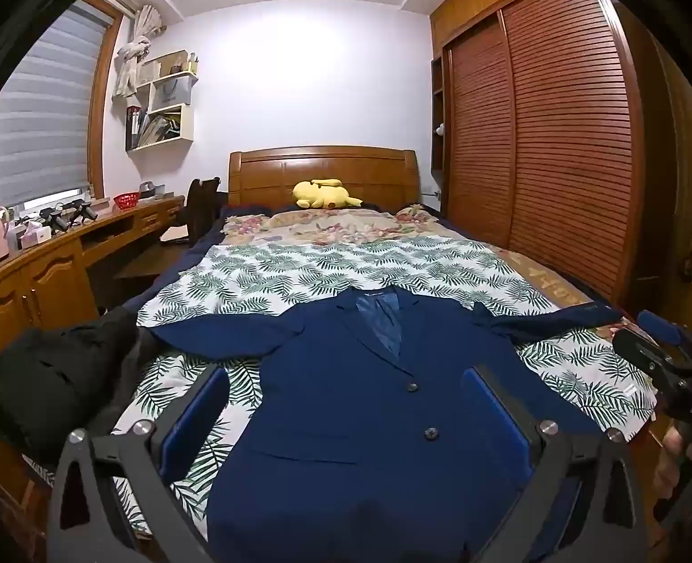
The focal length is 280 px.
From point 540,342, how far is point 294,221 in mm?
1449

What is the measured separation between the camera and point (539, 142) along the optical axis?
85.1cm

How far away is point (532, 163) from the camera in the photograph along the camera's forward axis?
0.929m

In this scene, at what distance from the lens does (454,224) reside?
157.1 centimetres

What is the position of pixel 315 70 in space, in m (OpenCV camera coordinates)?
(-0.238, -1.657, 1.708)

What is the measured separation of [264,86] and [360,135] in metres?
0.876

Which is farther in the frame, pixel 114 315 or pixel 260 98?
pixel 260 98

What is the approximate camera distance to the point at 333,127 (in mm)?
1914

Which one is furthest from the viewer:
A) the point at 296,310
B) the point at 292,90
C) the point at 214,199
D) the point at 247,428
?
the point at 292,90

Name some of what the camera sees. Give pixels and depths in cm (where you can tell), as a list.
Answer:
- bed (552, 276): 72.1 cm
- window blind (38, 123)
- wooden headboard (322, 173): 193.1 cm

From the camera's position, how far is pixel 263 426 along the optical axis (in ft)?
1.002

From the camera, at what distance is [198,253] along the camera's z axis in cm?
109.9

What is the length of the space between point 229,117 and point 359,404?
221.0 cm

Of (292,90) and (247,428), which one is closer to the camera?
(247,428)

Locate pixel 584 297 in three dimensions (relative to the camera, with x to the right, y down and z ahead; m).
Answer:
(0.723, 0.042, 0.608)

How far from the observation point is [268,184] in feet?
6.211

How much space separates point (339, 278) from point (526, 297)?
1.874ft

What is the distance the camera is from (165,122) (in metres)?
1.499
